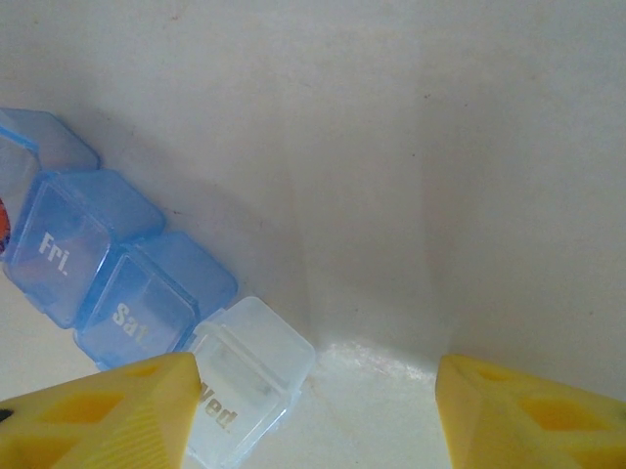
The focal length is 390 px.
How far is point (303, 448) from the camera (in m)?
0.12
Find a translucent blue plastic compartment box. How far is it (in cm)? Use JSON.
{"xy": [76, 215], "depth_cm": 9.7}
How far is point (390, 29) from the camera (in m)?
0.08
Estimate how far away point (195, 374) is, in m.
0.09
